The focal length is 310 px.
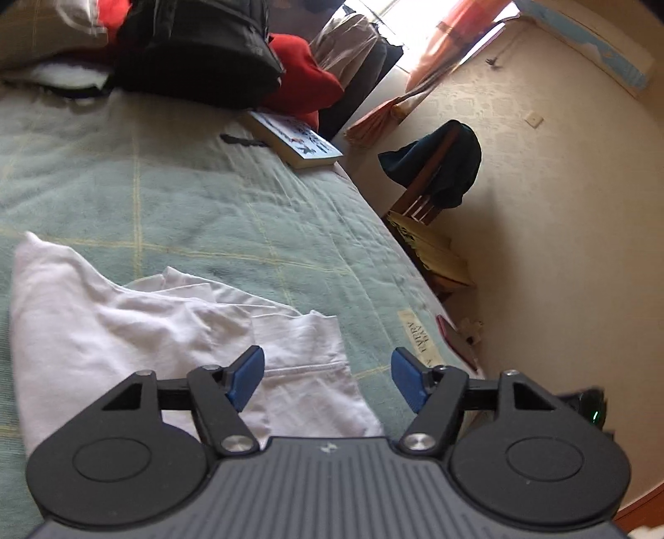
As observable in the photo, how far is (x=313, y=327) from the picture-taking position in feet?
0.96

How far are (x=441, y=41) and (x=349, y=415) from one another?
2.08 meters

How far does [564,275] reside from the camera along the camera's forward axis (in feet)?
3.81

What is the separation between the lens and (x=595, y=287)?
1049 millimetres

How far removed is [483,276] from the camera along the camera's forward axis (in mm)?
1439

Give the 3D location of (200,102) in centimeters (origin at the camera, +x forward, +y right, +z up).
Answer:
(51.2, -25.9, 35.8)

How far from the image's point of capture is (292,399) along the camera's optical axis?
0.760 ft

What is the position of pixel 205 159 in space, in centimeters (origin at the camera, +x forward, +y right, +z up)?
(39.6, -17.7, 17.4)

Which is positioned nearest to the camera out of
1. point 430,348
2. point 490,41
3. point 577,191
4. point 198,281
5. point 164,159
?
point 198,281

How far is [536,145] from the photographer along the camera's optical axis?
4.057ft

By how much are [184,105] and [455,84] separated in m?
1.72

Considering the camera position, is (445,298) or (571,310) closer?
(571,310)

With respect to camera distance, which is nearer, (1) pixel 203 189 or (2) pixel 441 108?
(1) pixel 203 189

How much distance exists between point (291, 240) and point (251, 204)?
73 mm

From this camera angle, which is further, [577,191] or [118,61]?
[577,191]

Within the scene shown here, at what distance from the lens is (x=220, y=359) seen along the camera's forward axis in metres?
0.20

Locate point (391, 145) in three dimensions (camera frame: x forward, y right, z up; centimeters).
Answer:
(182.2, 40.1, 86.1)

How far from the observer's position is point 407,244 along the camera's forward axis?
1.14 metres

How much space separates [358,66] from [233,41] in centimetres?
152.1

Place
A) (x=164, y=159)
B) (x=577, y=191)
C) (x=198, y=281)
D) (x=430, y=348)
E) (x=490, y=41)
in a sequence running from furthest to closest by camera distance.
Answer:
1. (x=490, y=41)
2. (x=577, y=191)
3. (x=430, y=348)
4. (x=164, y=159)
5. (x=198, y=281)

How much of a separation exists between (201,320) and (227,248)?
0.12 m

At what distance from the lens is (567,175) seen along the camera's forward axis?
1140mm

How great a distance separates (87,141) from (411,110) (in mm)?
1902
